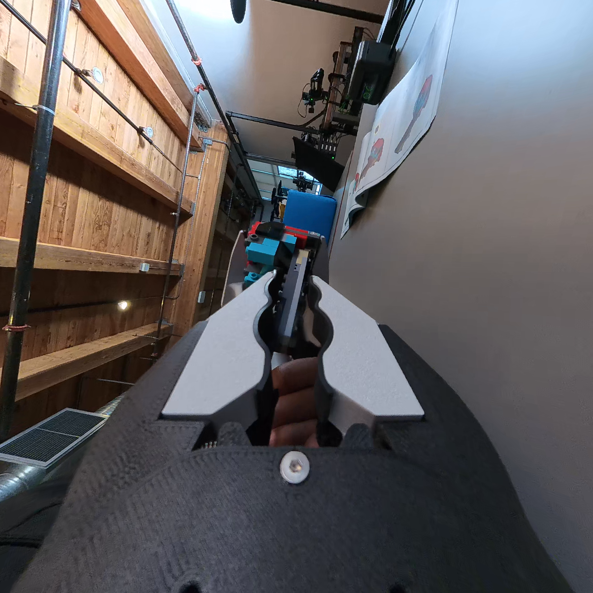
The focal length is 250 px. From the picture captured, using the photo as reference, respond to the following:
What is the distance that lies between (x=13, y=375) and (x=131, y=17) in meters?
3.874

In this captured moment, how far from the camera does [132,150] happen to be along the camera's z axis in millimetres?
3414

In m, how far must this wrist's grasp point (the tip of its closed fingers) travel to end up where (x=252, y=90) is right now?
4.633

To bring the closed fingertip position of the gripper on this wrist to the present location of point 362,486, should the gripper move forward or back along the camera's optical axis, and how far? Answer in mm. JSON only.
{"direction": "back", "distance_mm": 105}

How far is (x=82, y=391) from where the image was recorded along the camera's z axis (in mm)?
3379

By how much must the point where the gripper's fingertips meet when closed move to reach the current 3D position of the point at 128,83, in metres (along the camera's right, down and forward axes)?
(-2.104, -2.660, 2.968)

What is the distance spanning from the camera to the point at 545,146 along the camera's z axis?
0.312 ft

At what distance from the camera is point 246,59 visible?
3.142 meters

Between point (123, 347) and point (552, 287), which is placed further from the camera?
point (123, 347)

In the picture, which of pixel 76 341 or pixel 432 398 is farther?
pixel 76 341

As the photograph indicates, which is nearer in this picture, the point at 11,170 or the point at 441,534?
the point at 441,534

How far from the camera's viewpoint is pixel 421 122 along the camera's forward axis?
8.96 inches

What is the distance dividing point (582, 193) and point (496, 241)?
32mm

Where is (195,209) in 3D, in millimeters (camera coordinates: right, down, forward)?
(-1990, -1705, 4879)

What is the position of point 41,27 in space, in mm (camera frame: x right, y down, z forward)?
(-2159, -2276, 2104)

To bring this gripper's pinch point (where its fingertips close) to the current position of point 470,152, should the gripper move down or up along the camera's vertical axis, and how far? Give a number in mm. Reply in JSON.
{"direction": "up", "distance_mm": 68}

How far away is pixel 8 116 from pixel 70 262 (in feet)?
4.012

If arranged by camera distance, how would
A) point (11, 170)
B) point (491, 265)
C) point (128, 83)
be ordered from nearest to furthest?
point (491, 265), point (11, 170), point (128, 83)

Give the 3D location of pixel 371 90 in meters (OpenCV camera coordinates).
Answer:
(0.131, -0.360, 0.436)

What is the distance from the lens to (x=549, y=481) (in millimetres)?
71

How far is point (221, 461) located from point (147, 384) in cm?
3.4

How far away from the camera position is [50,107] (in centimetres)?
180.5

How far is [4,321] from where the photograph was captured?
7.507 feet

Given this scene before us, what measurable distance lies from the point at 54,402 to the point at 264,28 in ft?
16.096

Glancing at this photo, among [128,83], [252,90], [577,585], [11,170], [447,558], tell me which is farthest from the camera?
[252,90]

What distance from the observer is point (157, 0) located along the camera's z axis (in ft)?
8.778

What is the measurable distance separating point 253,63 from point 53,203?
2.853 metres
